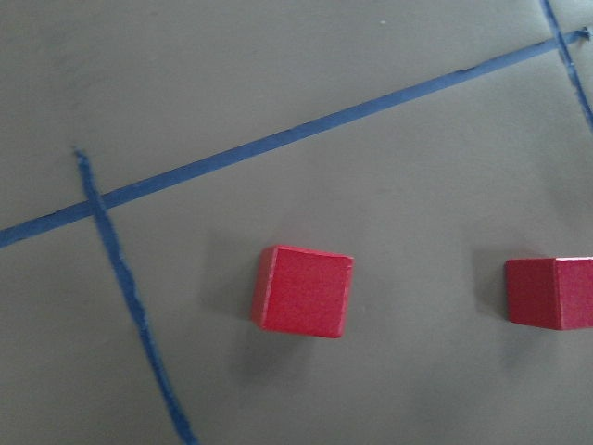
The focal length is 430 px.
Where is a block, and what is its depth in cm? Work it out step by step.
Position in the image: (301, 292)
Opposite edges: (295, 333), (307, 248)
Size in pixels = √((307 - 295)² + (333 - 248)²) = 86 px
Actual size ≈ 5.0 cm
Distance from the camera = focal length · actual size / size in pixels = 430 · 5.0 / 86 = 25.0 cm
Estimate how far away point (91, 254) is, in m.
0.273
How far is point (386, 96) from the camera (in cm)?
33.5
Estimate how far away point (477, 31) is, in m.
0.362
